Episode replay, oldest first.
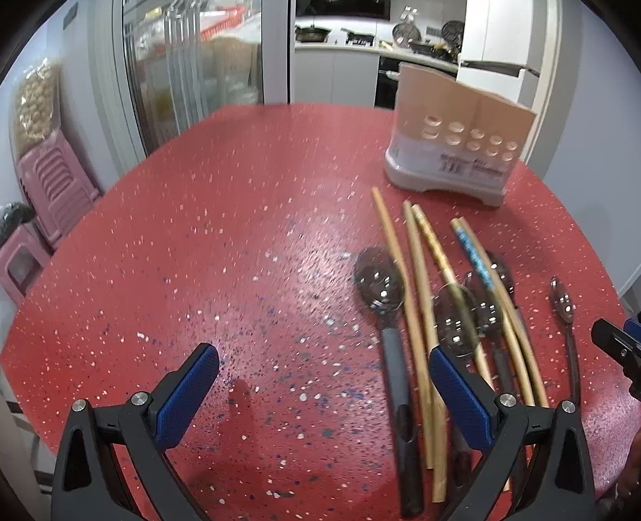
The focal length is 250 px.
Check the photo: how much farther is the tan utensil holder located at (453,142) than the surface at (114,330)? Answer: ~3.2 inches
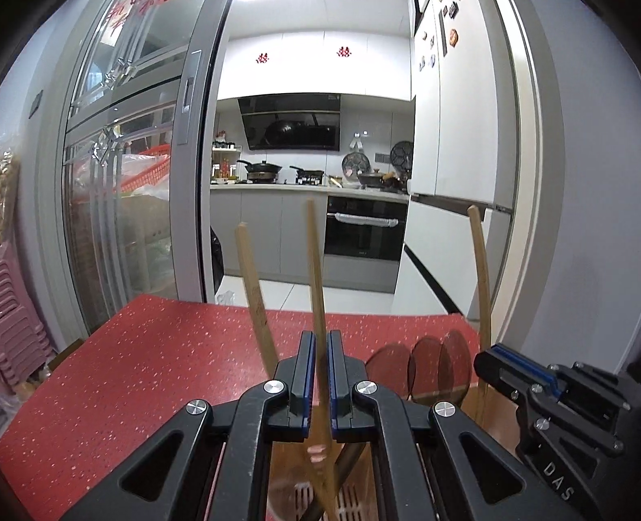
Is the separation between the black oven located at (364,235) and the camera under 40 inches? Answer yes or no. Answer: no
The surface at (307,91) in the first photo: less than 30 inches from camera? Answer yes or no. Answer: no
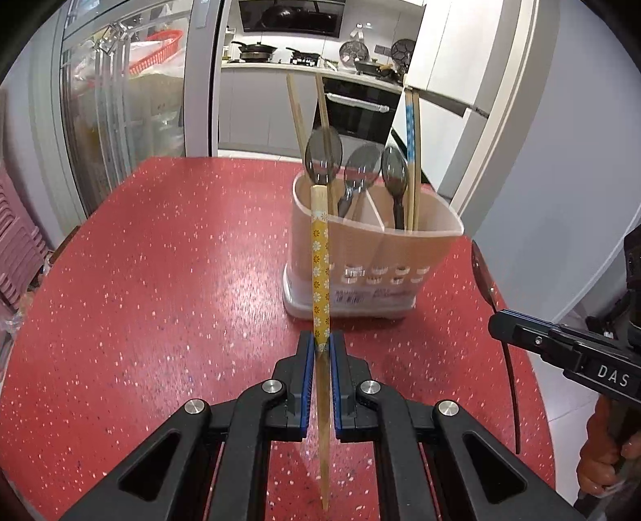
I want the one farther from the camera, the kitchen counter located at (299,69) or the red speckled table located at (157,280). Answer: the kitchen counter
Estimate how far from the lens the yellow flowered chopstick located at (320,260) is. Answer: ~4.8 inches
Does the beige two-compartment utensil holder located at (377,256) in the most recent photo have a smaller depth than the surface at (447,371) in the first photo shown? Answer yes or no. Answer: no
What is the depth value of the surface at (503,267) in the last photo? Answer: ~23.8 inches
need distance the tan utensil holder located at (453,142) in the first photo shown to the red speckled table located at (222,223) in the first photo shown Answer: ~9.7 inches
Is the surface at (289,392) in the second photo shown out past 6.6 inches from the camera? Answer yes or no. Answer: no
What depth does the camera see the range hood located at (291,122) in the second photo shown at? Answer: ~82.5 inches
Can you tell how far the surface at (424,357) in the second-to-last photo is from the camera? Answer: ~5.1 inches
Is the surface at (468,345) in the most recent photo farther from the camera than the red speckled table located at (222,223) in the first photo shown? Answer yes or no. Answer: yes
